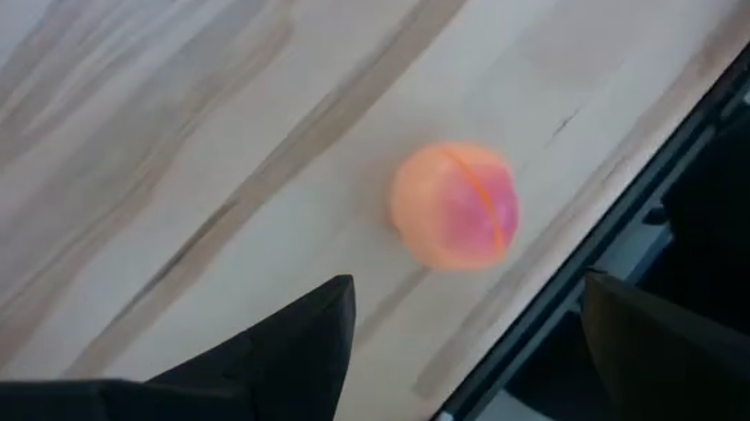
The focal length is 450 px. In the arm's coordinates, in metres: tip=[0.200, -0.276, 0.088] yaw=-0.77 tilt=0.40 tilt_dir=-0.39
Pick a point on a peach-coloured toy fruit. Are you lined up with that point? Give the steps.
Peach-coloured toy fruit: pixel (452, 198)
Spot straight below the gripper: (366, 217)
Error right in the picture ≈ 0.025 m
Error up in the picture ≈ 0.013 m
Picture right, in the arm's axes = (cos(yaw), sin(yaw)) = (cos(-0.77), sin(-0.77)) = (0.718, -0.696)
Picture up, in the arm's axes = (-sin(yaw), cos(yaw)) = (0.696, 0.718)
Move = error right × picture right + error up × picture up = 0.025 × (0.718, -0.696) + 0.013 × (0.696, 0.718) = (0.027, -0.008) m
Goal = tip + move = (0.200, -0.276) + (0.027, -0.008) = (0.227, -0.284) m
Length of the move = √(0.027² + (-0.008)²) = 0.028 m
Lined up (within 0.02 m)? 0.028 ≥ 0.02, so no
